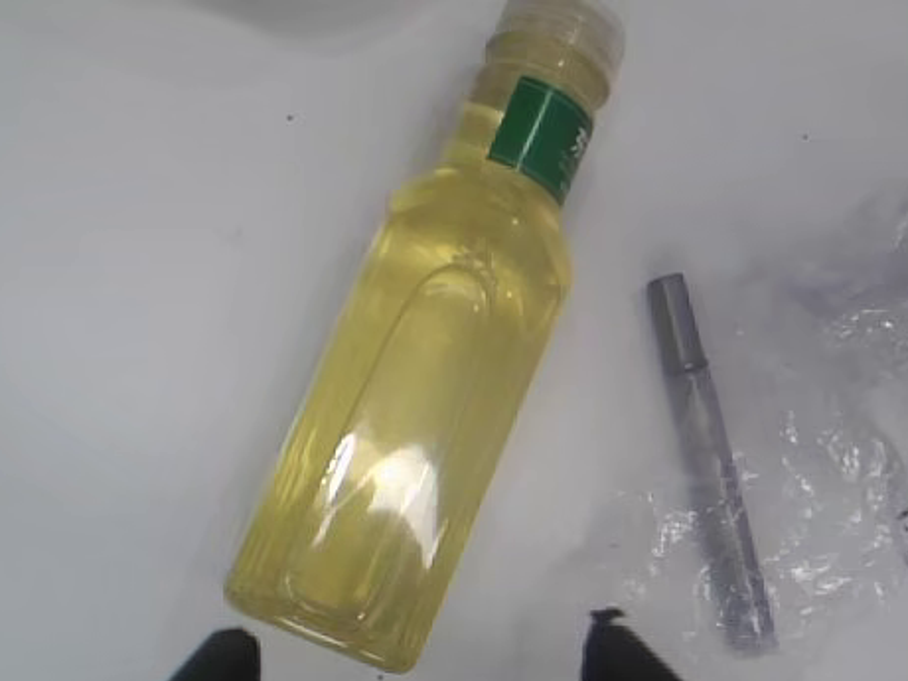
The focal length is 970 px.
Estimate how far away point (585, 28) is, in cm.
29.1
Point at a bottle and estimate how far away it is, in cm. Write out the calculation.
Location: (358, 531)
Edge pixels: (358, 280), (540, 356)
Apparent size = √((540 - 358)² + (356 - 280)²) = 197 px
Real size ≈ 5.7 cm
Distance from the camera = focal length · real size / apparent size = 970 · 5.7 / 197 = 28.1 cm
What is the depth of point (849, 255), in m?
0.34
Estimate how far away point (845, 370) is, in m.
0.34
